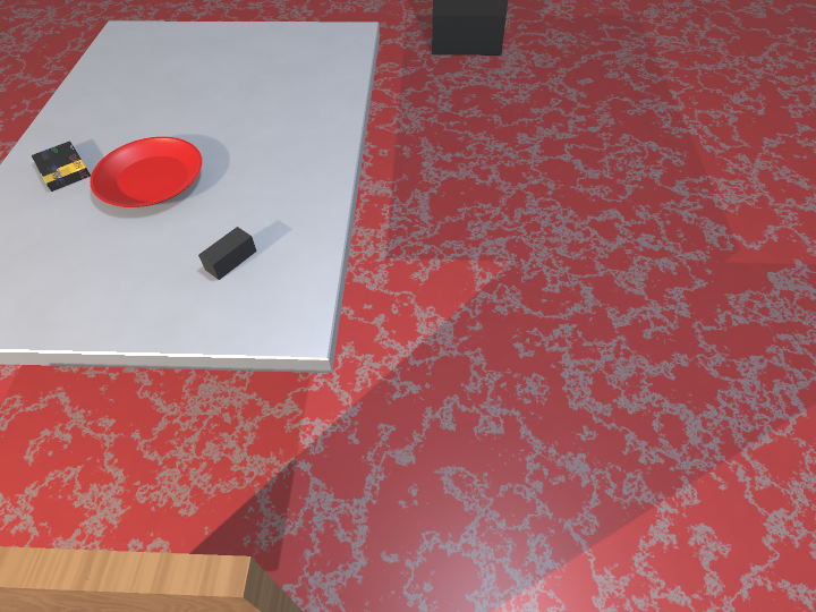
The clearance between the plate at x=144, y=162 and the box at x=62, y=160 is 1.7 centimetres.
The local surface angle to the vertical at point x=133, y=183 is 90 degrees.
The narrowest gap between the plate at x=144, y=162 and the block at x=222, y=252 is 11.3 centimetres.
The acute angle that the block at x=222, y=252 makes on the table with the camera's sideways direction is 51 degrees.
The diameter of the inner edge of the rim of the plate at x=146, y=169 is 13.7 centimetres.
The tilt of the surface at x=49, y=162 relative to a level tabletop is 0 degrees.
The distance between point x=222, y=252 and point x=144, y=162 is 24.8 centimetres.
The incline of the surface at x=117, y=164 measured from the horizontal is 32 degrees.
